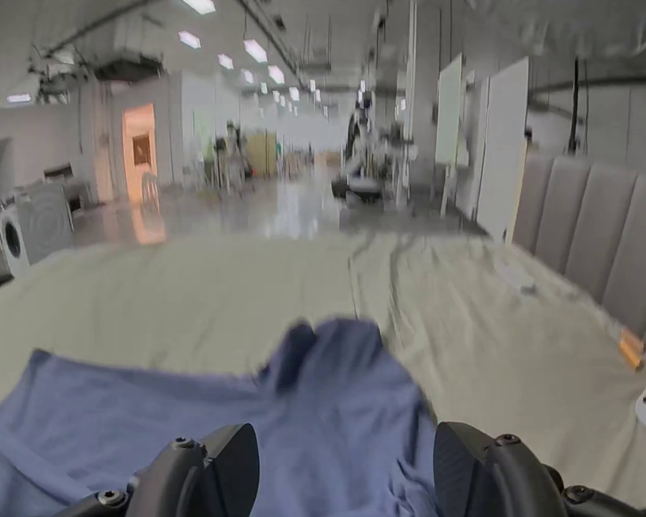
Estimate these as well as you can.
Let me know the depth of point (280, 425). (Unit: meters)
0.279 meters
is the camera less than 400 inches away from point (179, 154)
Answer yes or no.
Yes
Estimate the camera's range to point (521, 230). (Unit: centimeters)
83.9 centimeters
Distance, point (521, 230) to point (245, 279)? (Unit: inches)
34.7 inches
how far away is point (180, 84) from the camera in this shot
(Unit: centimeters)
569.2 centimeters
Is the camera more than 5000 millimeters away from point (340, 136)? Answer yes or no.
Yes
